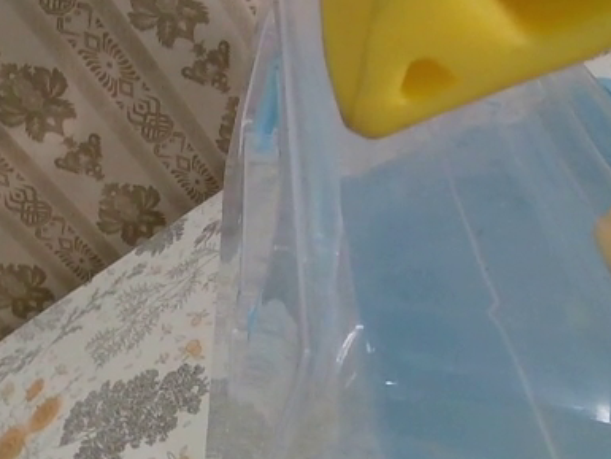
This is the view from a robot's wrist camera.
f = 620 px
So how far away from us is the spot at pixel (10, 38) in this picture? Answer in metres. Reply in plain English.
The camera is separated from the spot at pixel (10, 38) by 0.488 m.
The spot at pixel (332, 34) is how far from the spot at pixel (138, 237)? Answer in metres. Reply in plain English.
The 3D distance between the spot at pixel (138, 237) and the spot at pixel (332, 34) comes to 0.574 m.
Need to know if the spot at pixel (332, 34) is further from the camera than the spot at pixel (138, 237).
No.
Give the depth of the spot at pixel (194, 35) relative to the camera. Answer in metres. Reply in plain English.
The range from the camera to the spot at pixel (194, 35) is 0.536 m.
Is distance camera to the spot at pixel (248, 43) smaller than 0.38 m?
No.
Distance, the spot at pixel (194, 35) to the spot at pixel (37, 366)? Answer in metres. Reply in plain English.
The distance separating the spot at pixel (194, 35) and the spot at pixel (37, 366) is roughly 0.320 m.
